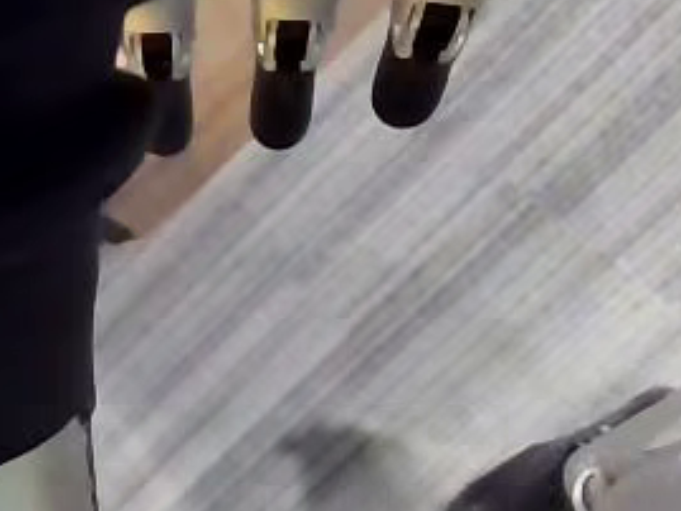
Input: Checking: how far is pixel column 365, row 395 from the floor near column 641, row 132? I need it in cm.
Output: About 27.2 cm apart.
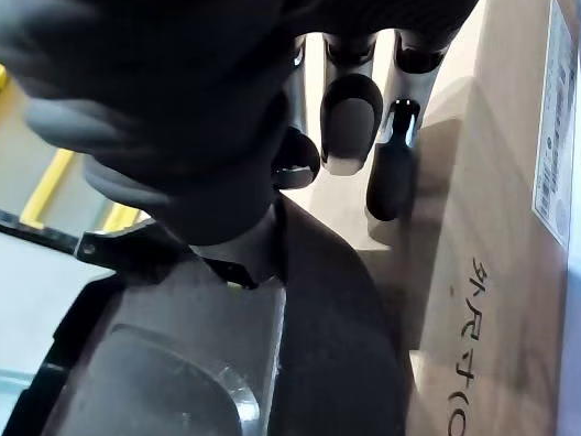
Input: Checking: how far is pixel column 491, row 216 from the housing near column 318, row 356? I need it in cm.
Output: About 10.7 cm apart.
